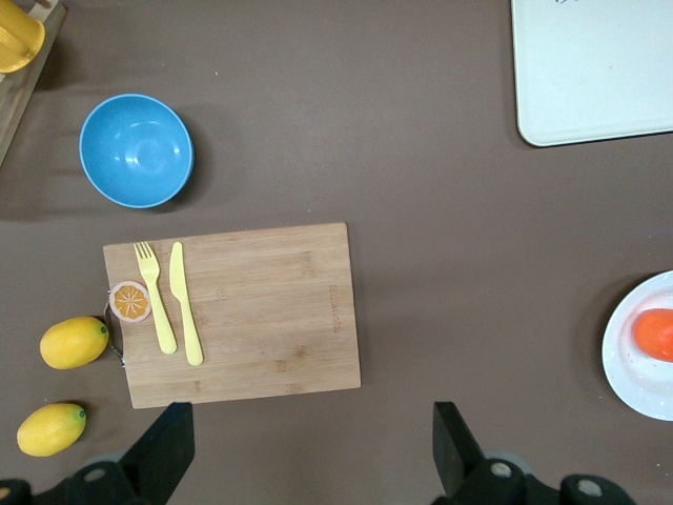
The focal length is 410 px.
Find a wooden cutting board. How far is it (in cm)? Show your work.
Position in the image: (269, 289)
Edges: (121, 326), (352, 305)
Size in the image = √((352 − 121)² + (326 − 305)²) = 232 px
Real size ≈ 32.2 cm
Depth = focal length × real size / size in the image = 410 × 32.2 / 232 = 56.9 cm
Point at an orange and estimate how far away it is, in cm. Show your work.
Position in the image: (129, 297)
Edges: (129, 281), (129, 321)
Size in the image = 321 − 281 = 40 px
Real size ≈ 5.6 cm
Depth = focal length × real size / size in the image = 410 × 5.6 / 40 = 57.4 cm
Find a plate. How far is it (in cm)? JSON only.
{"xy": [641, 379], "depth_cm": 59.5}
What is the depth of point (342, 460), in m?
0.614
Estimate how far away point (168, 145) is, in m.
0.530
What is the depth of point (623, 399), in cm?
58.1
